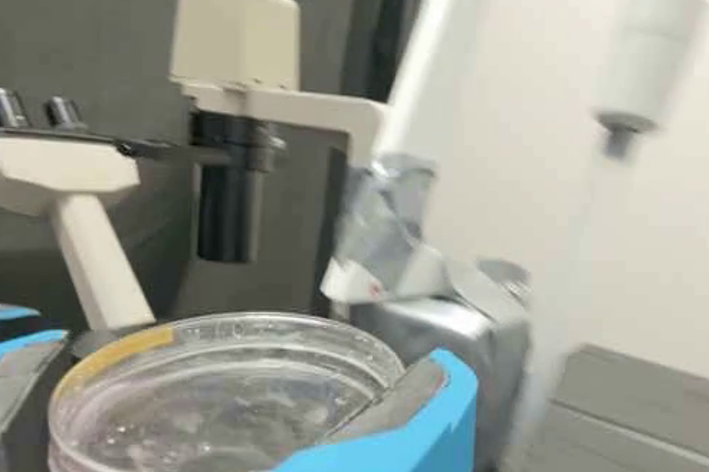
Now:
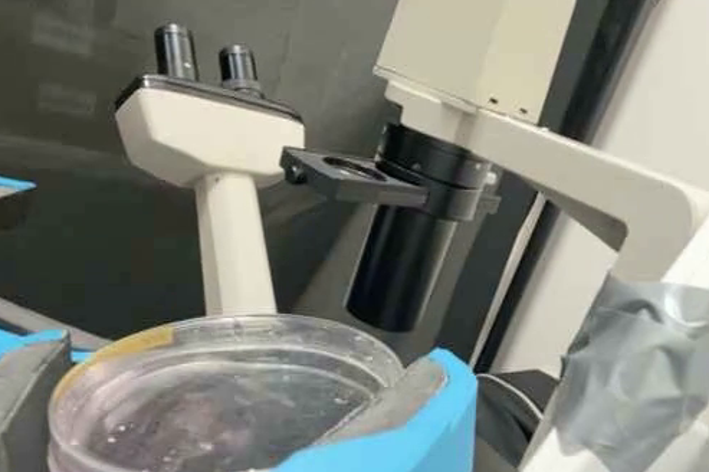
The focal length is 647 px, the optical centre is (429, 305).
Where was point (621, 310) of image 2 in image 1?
[355, 179]
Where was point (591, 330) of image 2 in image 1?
[344, 200]
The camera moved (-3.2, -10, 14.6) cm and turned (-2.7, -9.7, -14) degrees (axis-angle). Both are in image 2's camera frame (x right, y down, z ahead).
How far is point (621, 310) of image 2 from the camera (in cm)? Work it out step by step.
Match in image 1: (355, 179)
Lens distortion: small
Corrected for the turn = (355, 179) rotated by (2.7, 9.7, 14) degrees = (500, 146)
Parallax in y = 146 − 310 = -164 px
Pixels from centre = 146 − 305 = -159 px
Depth = (focal length × move down − pixels from centre × move ahead) / parallax = (647 × (-10) − (-159) × 14.6) / (-164) = (-6470 − (-2321.4)) / (-164) = -4148.6 / (-164) = 25.3 cm
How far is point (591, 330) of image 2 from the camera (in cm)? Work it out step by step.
Match in image 1: (344, 200)
Lens distortion: small
Corrected for the turn = (344, 200) rotated by (2.7, 9.7, 14) degrees = (484, 165)
Parallax in y = 165 − 330 = -165 px
Pixels from centre = 165 − 305 = -140 px
Depth = (focal length × move down − pixels from centre × move ahead) / parallax = (647 × (-10) − (-140) × 14.6) / (-165) = (-6470 − (-2044)) / (-165) = -4426 / (-165) = 26.8 cm
